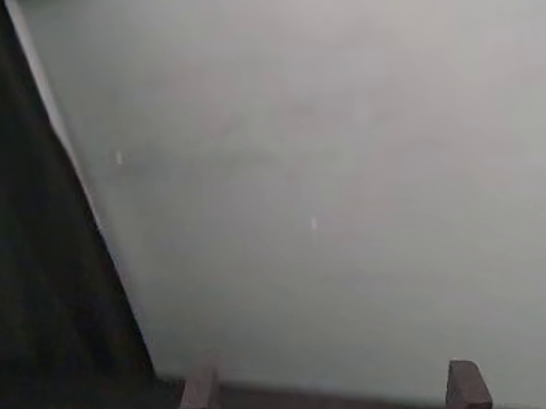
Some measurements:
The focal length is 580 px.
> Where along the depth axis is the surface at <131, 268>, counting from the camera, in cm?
I'd say 105.3 cm.
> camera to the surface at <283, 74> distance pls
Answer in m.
The surface at <283, 74> sits about 0.762 m away.
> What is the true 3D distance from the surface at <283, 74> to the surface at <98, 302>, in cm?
It's about 54.0 cm.
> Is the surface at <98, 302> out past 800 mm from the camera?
Yep
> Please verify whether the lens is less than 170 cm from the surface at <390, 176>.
Yep
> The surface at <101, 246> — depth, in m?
Close to 1.018 m.
